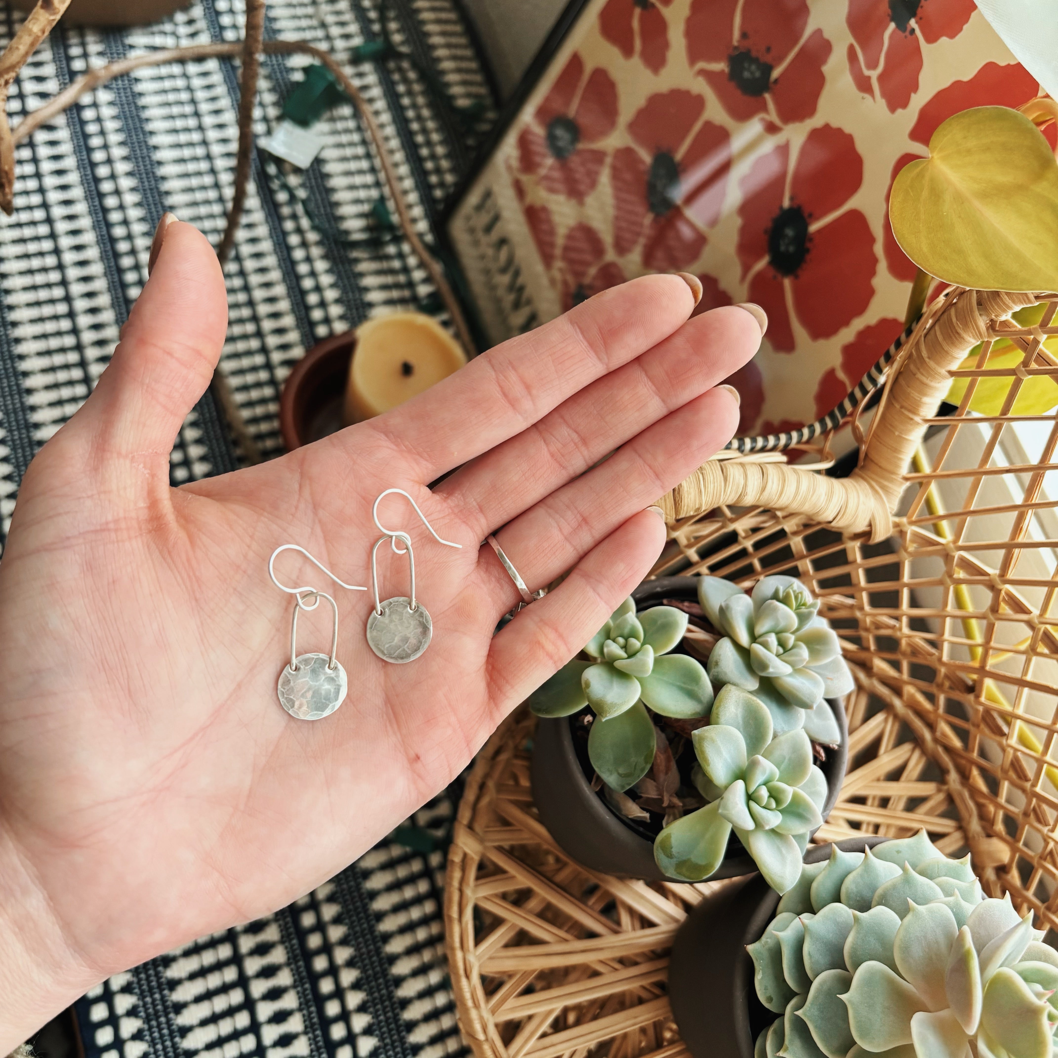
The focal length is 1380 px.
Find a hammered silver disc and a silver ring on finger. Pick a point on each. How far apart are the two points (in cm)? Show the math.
Hammered silver disc: pixel (312, 687), depth ≈ 28.4 cm
Silver ring on finger: pixel (515, 575), depth ≈ 30.4 cm
Offset across the image ≈ 4.7 cm
Depth offset = 30.4 - 28.4 = 2.0 cm
Straight-line distance = √(offset across the image² + depth offset²) = √(4.7² + 2.0²) = 5.1 cm
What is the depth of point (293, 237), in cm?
45.0
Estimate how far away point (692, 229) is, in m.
0.38
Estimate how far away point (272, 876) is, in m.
0.28
